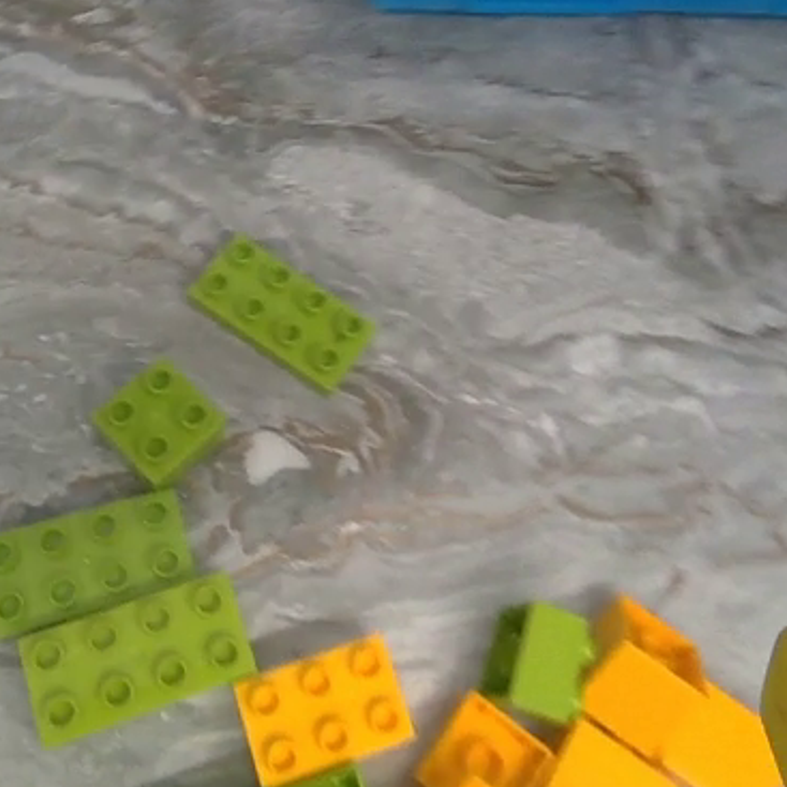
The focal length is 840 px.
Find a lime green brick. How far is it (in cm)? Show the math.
Location: (249, 290)
Endpoints: (211, 265), (355, 361)
Apparent size = sqrt((355 - 211)**2 + (361 - 265)**2) = 173 px
Actual size ~ 6.3 cm
Depth = focal length * actual size / apparent size = 840 * 6.3 / 173 = 30.6 cm
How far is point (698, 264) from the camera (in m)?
0.355
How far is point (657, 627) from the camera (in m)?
0.283
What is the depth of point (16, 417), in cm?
28.7
